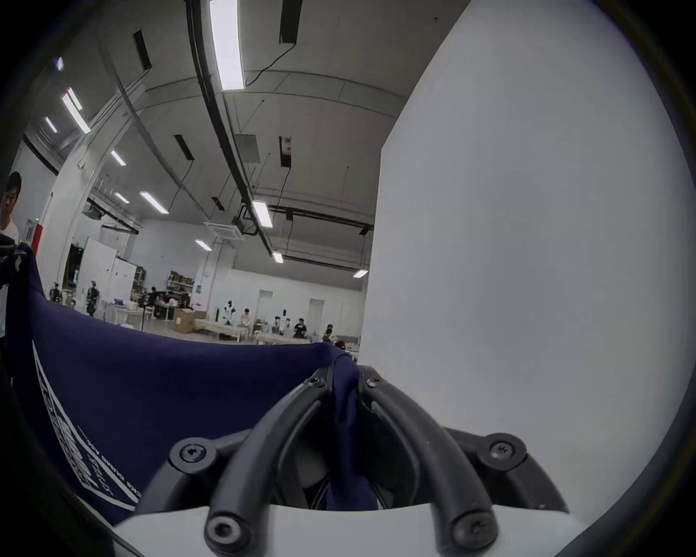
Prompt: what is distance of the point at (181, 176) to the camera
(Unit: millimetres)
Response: From the lens, the point at (181, 176) is about 5105 millimetres away.

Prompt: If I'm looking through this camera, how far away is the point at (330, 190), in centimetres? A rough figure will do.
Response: The point at (330, 190) has a depth from the camera of 607 centimetres.

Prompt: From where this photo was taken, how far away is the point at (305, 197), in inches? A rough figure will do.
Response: In camera coordinates, the point at (305, 197) has a depth of 255 inches.

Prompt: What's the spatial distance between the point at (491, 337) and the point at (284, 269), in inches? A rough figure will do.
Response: The vector from the point at (491, 337) to the point at (284, 269) has a length of 350 inches.

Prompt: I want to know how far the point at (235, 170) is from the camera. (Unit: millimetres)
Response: The point at (235, 170) sits 2974 millimetres from the camera.

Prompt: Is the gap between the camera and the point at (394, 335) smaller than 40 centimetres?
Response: no

